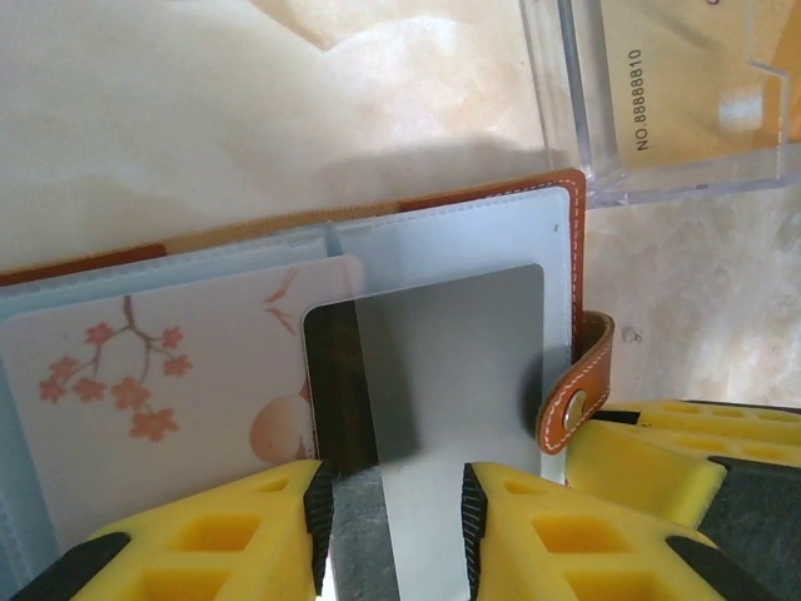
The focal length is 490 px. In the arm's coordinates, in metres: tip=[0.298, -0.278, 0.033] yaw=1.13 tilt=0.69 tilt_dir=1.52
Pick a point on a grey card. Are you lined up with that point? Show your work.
Grey card: at (438, 363)
Spot straight below the gripper: (379, 472)
Error right in the image ≈ 0.013 m
Error up in the image ≈ 0.021 m
Image right, in the arm's axes = (cos(yaw), sin(yaw)) = (cos(1.13), sin(1.13)) = (0.427, 0.904)
Image up, in the arm's axes = (-sin(yaw), cos(yaw)) = (-0.904, 0.427)
Move = error right · image right + error up · image up = 0.013 · (0.427, 0.904) + 0.021 · (-0.904, 0.427) = (-0.013, 0.021) m
Goal = tip + move = (0.298, -0.278) + (-0.013, 0.021) = (0.285, -0.257) m
Distance to move = √((-0.013)² + 0.021²) = 0.025 m
Lined up (within 0.02 m)? 0.025 ≥ 0.02, so no
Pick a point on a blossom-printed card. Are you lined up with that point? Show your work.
Blossom-printed card: at (152, 390)
Spot straight below the gripper: (379, 472)
Error right in the image ≈ -0.039 m
Error up in the image ≈ 0.026 m
Image right, in the arm's axes = (cos(yaw), sin(yaw)) = (cos(1.13), sin(1.13)) = (0.427, 0.904)
Image up, in the arm's axes = (-sin(yaw), cos(yaw)) = (-0.904, 0.427)
Move = error right · image right + error up · image up = -0.039 · (0.427, 0.904) + 0.026 · (-0.904, 0.427) = (-0.040, -0.024) m
Goal = tip + move = (0.298, -0.278) + (-0.040, -0.024) = (0.258, -0.302) m
Distance to move = √((-0.040)² + (-0.024)²) = 0.047 m
Lined up (within 0.02 m)? 0.047 ≥ 0.02, so no
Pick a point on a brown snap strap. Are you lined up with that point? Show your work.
Brown snap strap: at (578, 382)
Spot straight below the gripper: (379, 472)
Error right in the image ≈ 0.046 m
Error up in the image ≈ 0.013 m
Image right, in the arm's axes = (cos(yaw), sin(yaw)) = (cos(1.13), sin(1.13)) = (0.427, 0.904)
Image up, in the arm's axes = (-sin(yaw), cos(yaw)) = (-0.904, 0.427)
Move = error right · image right + error up · image up = 0.046 · (0.427, 0.904) + 0.013 · (-0.904, 0.427) = (0.008, 0.047) m
Goal = tip + move = (0.298, -0.278) + (0.008, 0.047) = (0.306, -0.231) m
Distance to move = √(0.008² + 0.047²) = 0.048 m
Lined up (within 0.02 m)? 0.048 ≥ 0.02, so no
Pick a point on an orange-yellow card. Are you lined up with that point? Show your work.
Orange-yellow card: at (682, 75)
Spot straight below the gripper: (379, 472)
Error right in the image ≈ 0.082 m
Error up in the image ≈ 0.084 m
Image right, in the arm's axes = (cos(yaw), sin(yaw)) = (cos(1.13), sin(1.13)) = (0.427, 0.904)
Image up, in the arm's axes = (-sin(yaw), cos(yaw)) = (-0.904, 0.427)
Move = error right · image right + error up · image up = 0.082 · (0.427, 0.904) + 0.084 · (-0.904, 0.427) = (-0.041, 0.110) m
Goal = tip + move = (0.298, -0.278) + (-0.041, 0.110) = (0.257, -0.168) m
Distance to move = √((-0.041)² + 0.110²) = 0.117 m
Lined up (within 0.02 m)? 0.117 ≥ 0.02, so no
